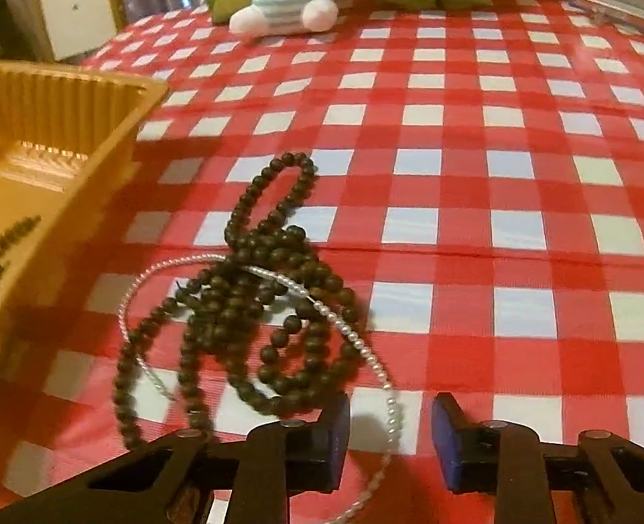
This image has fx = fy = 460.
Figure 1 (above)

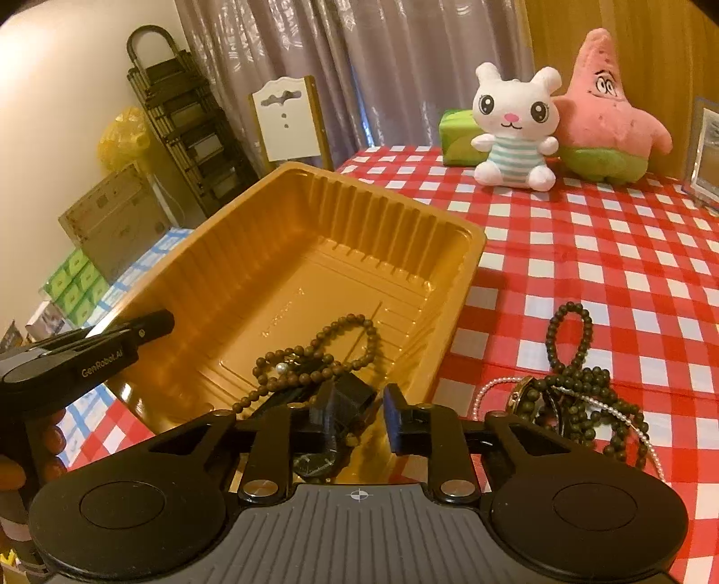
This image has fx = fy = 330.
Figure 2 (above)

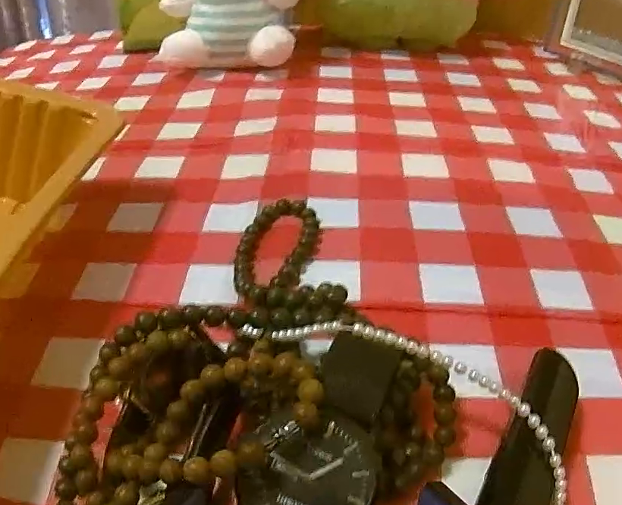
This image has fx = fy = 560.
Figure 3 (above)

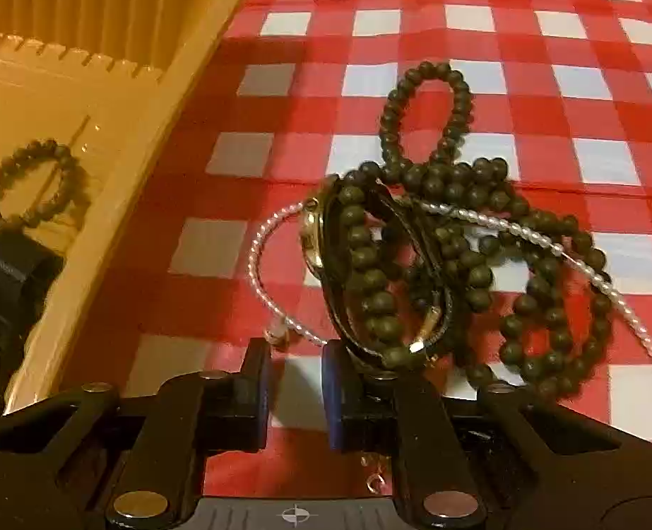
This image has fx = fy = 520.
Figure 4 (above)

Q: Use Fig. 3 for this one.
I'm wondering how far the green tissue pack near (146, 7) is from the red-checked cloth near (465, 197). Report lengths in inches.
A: They're about 14.7 inches apart.
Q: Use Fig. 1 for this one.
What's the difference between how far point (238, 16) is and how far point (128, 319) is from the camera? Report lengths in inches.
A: Looks like 7.9 inches.
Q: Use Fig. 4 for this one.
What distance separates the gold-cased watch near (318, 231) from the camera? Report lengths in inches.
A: Maybe 6.6 inches.
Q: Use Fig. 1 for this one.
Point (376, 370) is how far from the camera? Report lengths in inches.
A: Close to 7.2 inches.
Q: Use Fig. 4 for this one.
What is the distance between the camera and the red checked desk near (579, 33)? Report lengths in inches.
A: It's 10.0 inches away.
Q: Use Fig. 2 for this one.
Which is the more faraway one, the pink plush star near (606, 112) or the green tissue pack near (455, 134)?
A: The more distant is the green tissue pack.
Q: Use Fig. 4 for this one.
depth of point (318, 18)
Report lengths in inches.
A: I'd estimate 11.4 inches.
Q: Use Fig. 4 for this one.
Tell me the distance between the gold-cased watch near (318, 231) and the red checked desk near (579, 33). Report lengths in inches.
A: The distance is about 8.2 inches.
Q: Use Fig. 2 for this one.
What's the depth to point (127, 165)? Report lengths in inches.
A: Point (127, 165) sits about 44.7 inches away.
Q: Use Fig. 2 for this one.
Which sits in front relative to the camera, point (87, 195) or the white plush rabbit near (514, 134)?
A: The white plush rabbit near (514, 134), it seems.
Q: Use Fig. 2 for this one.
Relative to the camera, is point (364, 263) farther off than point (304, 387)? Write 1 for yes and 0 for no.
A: 1
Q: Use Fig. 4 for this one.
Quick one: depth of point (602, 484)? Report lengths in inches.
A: Maybe 2.3 inches.
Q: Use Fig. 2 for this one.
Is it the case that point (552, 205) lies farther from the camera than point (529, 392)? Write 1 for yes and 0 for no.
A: 1
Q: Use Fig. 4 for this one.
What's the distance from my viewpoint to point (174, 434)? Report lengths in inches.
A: Somewhere near 2.9 inches.
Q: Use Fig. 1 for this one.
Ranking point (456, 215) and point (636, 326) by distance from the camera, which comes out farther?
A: Farther: point (456, 215)
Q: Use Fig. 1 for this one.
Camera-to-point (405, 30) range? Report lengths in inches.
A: The camera is 16.7 inches from point (405, 30).
